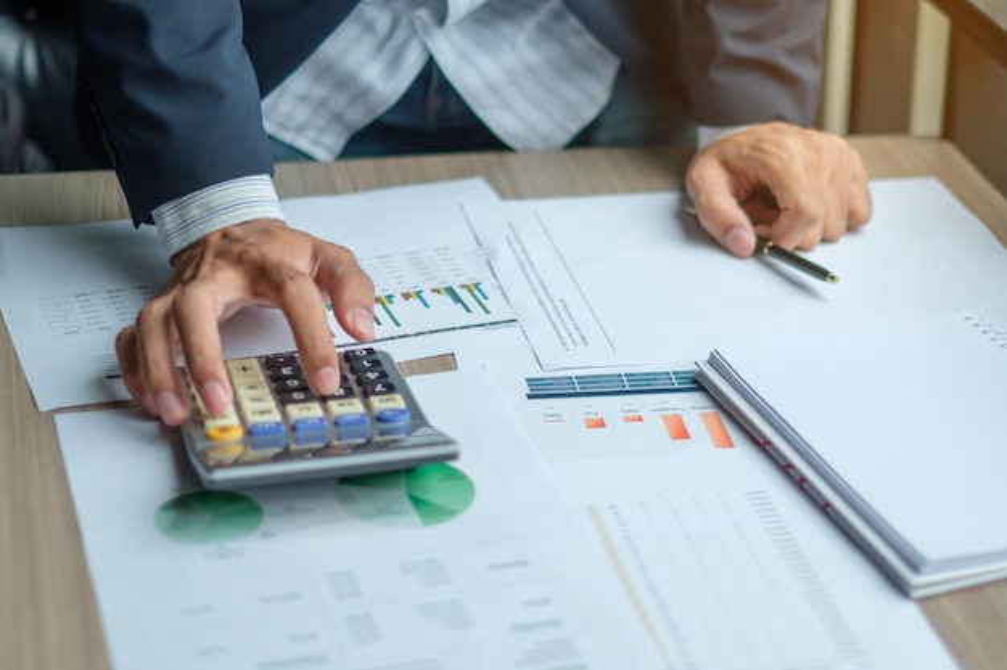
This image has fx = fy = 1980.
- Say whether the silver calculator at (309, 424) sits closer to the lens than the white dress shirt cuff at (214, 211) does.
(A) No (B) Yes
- (B)
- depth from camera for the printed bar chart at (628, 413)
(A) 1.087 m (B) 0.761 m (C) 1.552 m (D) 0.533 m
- (A)
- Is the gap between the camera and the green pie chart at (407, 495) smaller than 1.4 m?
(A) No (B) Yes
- (B)
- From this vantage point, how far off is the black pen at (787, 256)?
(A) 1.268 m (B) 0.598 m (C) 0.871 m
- (A)
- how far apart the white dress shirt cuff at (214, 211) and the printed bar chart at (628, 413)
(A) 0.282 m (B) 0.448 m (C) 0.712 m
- (A)
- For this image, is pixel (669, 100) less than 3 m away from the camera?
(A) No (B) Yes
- (B)
